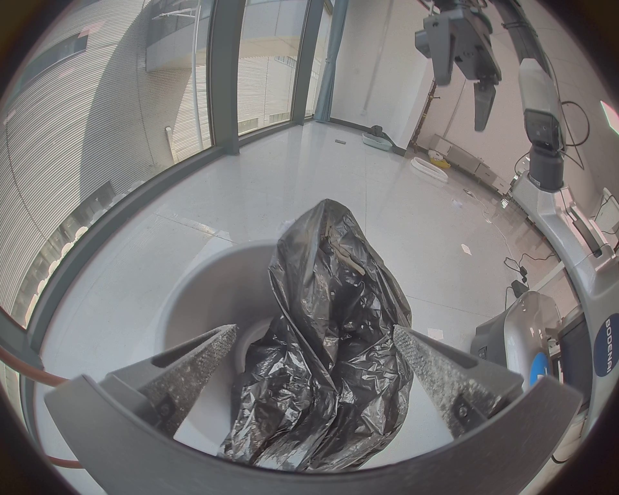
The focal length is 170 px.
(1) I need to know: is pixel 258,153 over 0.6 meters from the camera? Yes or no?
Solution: Yes.
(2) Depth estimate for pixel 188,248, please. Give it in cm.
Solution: 44.5 centimeters from the camera.
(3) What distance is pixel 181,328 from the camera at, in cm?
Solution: Estimated at 12.8 centimeters.
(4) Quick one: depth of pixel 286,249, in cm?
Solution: I'd estimate 16.8 centimeters.
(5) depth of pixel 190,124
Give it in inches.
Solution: Roughly 26.2 inches from the viewpoint.
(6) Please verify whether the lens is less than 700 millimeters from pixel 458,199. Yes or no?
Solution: No.
